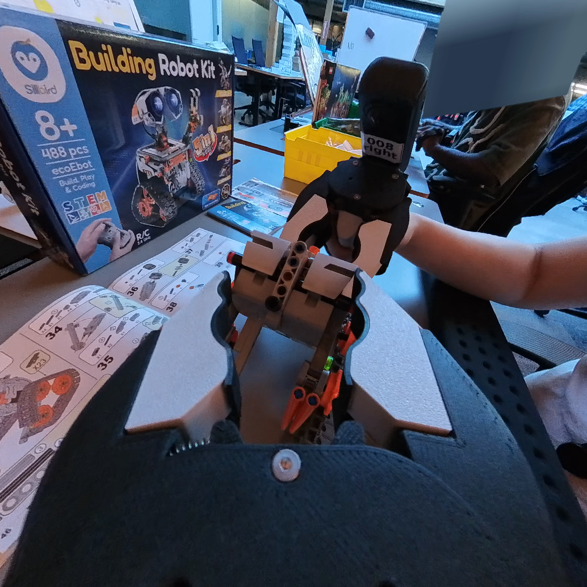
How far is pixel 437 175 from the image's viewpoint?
1.032 metres

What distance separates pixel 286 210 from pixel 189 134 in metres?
0.222

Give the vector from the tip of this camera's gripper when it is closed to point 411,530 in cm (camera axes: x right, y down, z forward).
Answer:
(2.1, 5.5, -11.1)

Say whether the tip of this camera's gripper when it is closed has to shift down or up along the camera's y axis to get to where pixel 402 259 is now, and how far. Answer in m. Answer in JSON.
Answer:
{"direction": "up", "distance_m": 0.050}

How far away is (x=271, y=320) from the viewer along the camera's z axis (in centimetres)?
13.5

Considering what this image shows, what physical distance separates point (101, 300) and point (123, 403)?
24.0 cm

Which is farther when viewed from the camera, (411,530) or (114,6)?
(114,6)

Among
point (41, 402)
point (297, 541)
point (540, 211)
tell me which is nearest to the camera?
point (297, 541)

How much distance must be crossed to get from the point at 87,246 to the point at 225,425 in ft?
1.083

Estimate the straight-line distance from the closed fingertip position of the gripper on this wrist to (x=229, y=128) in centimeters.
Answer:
40.6

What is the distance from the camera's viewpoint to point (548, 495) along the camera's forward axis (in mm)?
197

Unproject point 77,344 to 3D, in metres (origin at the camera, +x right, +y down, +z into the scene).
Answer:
(-0.194, 0.045, 0.221)

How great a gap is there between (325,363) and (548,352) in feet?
2.013

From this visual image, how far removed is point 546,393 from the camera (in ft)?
1.067

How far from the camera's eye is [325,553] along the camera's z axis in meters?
0.040

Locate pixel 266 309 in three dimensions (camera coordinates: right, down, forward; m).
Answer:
(-0.015, 0.009, 0.142)

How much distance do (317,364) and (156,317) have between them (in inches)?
7.74

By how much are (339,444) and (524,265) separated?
410 mm

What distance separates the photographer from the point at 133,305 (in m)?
0.263

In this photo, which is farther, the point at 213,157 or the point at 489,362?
the point at 213,157

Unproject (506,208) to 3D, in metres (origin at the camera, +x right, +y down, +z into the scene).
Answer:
(0.925, -0.369, 1.071)

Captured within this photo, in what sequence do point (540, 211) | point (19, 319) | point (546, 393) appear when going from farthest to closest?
point (540, 211), point (546, 393), point (19, 319)

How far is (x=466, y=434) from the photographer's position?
0.193 ft

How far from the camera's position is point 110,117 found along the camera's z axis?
0.837 feet

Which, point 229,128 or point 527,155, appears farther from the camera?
point 527,155

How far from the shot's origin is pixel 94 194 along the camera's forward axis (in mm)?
270

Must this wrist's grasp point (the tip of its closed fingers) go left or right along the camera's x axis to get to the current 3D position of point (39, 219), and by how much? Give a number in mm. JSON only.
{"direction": "left", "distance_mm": 258}
